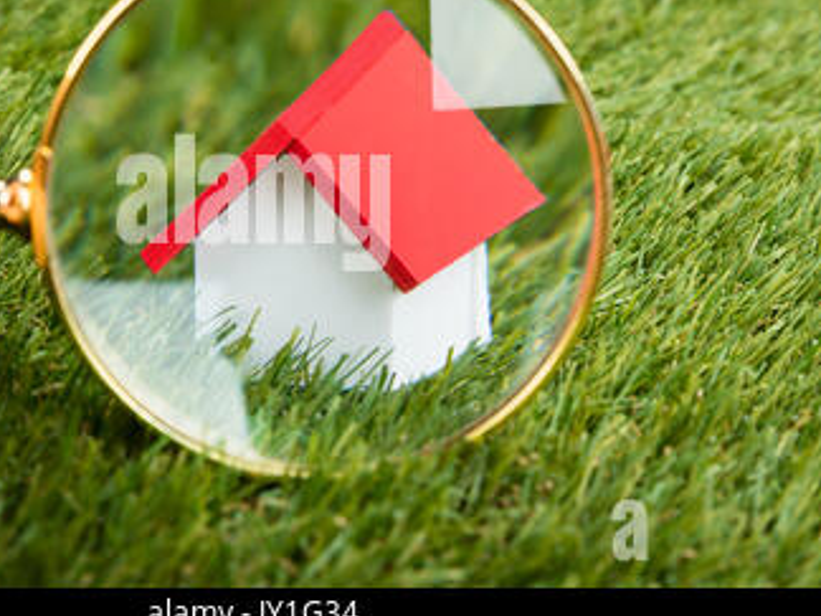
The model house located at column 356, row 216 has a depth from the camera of 24.9 cm.
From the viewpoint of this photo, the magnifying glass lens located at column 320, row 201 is 25.0 cm away.
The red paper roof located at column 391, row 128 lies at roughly 24.6 cm from the camera.
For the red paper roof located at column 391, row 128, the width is 5.3 cm.
